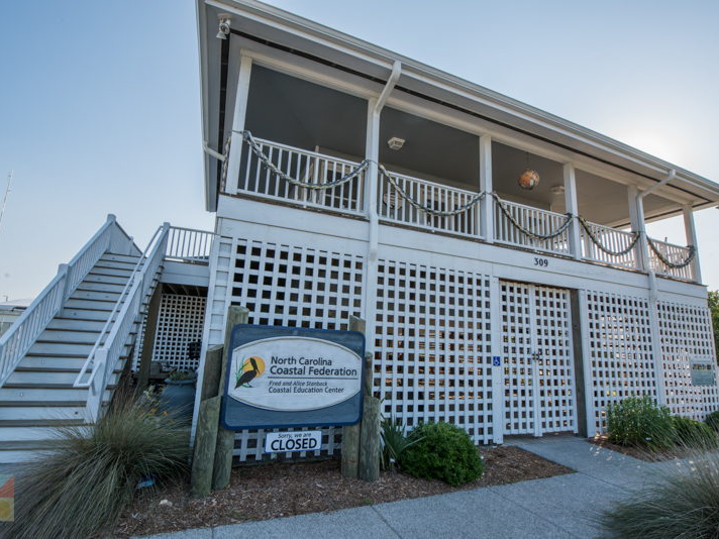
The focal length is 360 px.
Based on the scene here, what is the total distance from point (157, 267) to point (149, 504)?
228 inches

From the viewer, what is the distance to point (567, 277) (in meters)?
6.67

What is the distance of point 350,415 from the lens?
3698mm

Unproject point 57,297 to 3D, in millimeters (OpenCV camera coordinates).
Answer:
(-4693, 432, 5429)

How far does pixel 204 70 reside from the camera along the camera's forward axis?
17.1ft

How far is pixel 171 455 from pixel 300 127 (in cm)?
605

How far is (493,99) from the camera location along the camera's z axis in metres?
5.80

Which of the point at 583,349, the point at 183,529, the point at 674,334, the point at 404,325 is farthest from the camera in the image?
the point at 674,334

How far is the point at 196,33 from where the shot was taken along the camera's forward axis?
15.2 feet

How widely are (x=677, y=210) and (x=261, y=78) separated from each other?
35.3 ft

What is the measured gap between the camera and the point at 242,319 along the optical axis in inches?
136

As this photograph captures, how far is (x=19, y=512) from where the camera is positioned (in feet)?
7.80

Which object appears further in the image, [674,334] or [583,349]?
[674,334]

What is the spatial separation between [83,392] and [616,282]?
912 centimetres

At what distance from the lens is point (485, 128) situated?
645 cm

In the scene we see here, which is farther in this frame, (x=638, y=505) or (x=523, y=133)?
(x=523, y=133)

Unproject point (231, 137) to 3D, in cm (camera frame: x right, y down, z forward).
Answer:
(-168, -173, 464)

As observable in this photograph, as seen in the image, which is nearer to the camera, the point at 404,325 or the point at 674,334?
the point at 404,325

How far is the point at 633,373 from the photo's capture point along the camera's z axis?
6867 mm

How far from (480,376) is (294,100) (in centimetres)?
555

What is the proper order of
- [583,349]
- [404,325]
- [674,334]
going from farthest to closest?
[674,334] > [583,349] > [404,325]

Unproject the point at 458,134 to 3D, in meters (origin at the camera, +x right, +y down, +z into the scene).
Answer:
(1.95, -2.64, 7.01)

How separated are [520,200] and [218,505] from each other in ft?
33.4
